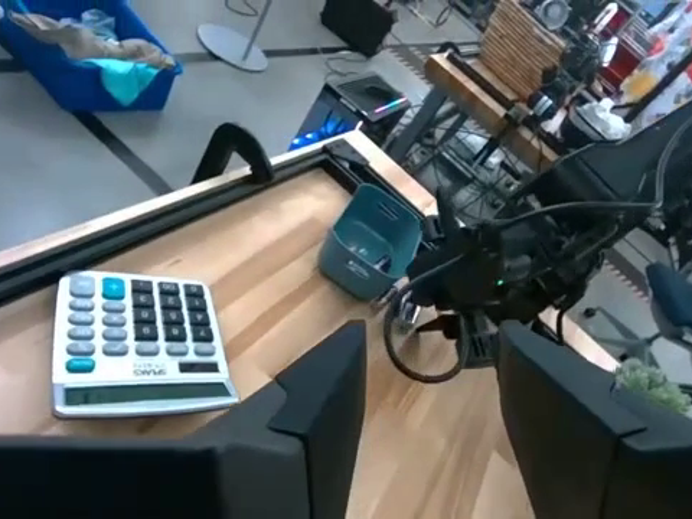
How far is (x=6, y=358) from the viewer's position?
1.149 feet

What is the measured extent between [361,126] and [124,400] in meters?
1.587

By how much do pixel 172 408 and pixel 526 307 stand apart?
1.586 ft

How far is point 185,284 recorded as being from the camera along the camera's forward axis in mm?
443

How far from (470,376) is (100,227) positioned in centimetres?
43.7

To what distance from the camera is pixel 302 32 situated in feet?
11.901

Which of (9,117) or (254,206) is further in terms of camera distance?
(9,117)

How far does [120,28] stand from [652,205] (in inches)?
91.16

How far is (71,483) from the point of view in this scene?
37 millimetres

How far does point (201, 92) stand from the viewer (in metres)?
2.367

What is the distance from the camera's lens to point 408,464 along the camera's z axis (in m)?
0.448

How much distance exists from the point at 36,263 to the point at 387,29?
3948 millimetres

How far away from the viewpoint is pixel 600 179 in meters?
0.391

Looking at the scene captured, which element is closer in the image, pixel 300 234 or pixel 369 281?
pixel 369 281

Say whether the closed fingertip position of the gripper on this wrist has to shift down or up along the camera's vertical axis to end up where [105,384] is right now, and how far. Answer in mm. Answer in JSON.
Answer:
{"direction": "down", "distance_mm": 66}

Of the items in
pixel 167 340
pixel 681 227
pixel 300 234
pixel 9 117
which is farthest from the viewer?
pixel 9 117

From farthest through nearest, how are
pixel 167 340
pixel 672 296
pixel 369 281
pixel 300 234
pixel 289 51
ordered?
pixel 289 51 → pixel 672 296 → pixel 300 234 → pixel 369 281 → pixel 167 340

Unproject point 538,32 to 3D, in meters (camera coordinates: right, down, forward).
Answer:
(0.750, -0.885, 1.748)

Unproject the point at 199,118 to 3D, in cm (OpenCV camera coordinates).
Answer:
(-66.1, -64.2, 221.2)

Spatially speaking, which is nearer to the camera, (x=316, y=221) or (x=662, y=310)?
(x=316, y=221)

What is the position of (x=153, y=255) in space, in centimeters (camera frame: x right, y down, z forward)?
(-18.3, -0.3, 46.8)

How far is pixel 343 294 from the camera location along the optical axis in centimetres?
56.3

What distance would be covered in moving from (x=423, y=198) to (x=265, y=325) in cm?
42.9

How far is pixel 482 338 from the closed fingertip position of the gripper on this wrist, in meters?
0.387

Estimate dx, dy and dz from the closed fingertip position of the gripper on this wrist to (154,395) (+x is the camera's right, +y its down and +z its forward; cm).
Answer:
(-15.5, 7.6, 23.4)

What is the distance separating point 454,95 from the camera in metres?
1.605

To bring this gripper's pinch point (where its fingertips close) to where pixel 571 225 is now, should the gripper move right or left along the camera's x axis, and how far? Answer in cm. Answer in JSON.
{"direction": "right", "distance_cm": 18.1}
